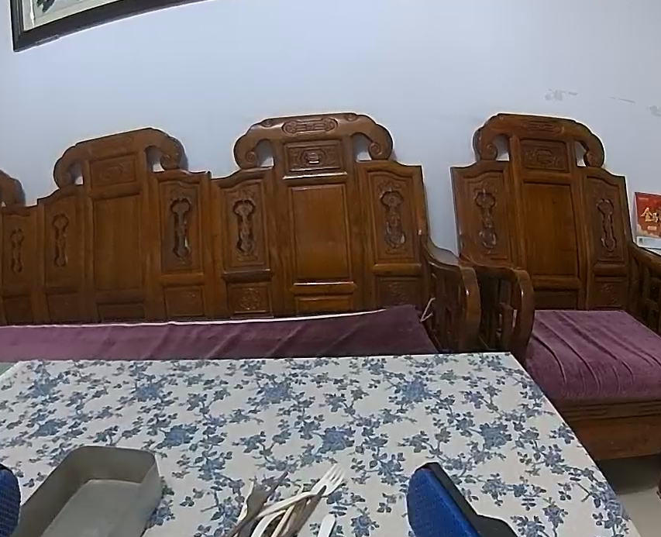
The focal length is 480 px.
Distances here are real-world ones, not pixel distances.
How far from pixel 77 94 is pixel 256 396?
56.54 inches

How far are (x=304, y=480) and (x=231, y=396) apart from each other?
26.1 cm

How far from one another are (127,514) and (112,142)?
1476 millimetres

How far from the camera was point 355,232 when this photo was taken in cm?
155.1

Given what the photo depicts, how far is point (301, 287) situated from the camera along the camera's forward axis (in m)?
1.542

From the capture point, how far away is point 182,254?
1.559m

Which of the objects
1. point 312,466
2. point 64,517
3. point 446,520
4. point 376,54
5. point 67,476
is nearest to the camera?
point 446,520

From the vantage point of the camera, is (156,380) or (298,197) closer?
(156,380)

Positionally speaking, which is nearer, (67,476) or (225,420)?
(67,476)

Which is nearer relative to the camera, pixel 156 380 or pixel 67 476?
pixel 67 476

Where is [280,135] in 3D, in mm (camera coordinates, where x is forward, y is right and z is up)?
(1553, -152, 444)

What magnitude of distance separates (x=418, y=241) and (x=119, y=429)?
3.715 ft

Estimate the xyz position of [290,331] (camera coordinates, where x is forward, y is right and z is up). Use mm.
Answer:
(1371, -114, -181)

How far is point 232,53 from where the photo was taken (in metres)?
1.524

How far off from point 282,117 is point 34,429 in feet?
4.100

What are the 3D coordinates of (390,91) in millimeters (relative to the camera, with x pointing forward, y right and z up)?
(1544, 225, 600)

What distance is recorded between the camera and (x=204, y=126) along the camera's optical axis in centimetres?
157.3

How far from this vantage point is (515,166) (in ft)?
5.047

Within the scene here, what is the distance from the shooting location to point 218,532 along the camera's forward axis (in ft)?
1.454

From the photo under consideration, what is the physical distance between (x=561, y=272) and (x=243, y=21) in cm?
136.7

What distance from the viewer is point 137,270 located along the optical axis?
1558mm

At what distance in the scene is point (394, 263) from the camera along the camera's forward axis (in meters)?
1.540

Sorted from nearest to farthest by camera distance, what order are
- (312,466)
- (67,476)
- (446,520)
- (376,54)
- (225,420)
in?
(446,520), (67,476), (312,466), (225,420), (376,54)
